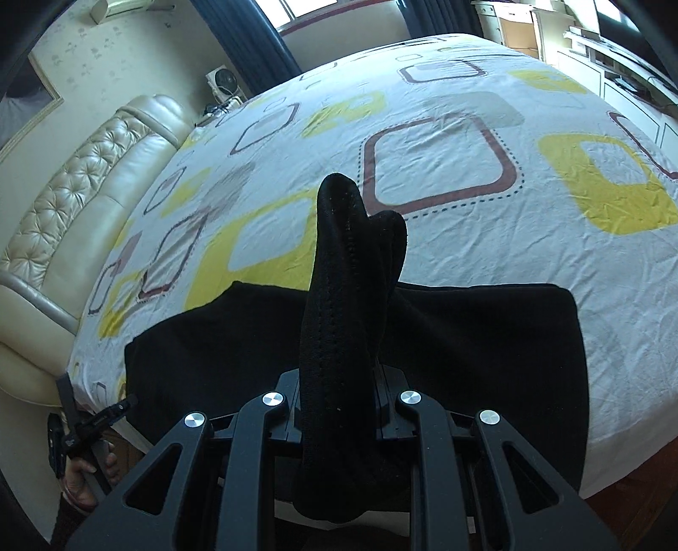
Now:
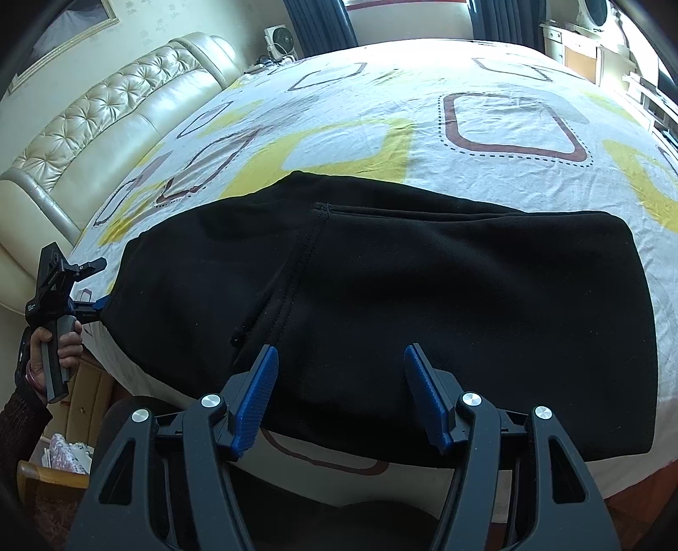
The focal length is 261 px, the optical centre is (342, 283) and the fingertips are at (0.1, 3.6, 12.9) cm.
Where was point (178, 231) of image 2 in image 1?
[161, 340]
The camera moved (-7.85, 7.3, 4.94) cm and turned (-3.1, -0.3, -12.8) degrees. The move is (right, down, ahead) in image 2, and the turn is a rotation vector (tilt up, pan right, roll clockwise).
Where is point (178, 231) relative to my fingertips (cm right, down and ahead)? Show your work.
In image 1: (161, 340)
Lens distortion: too large to triangulate
Depth by eye ≈ 26.7 cm
Right of the camera ≈ -20.0 cm
Down from the camera ≈ -6.4 cm
From the fingertips = (right, down, depth) - fingertips = (-20.0, -6.4, 26.7) - (0.1, 3.6, 12.9) = (-20.1, -10.0, 13.8) cm
If I closed now, would that point be between the fingertips? no
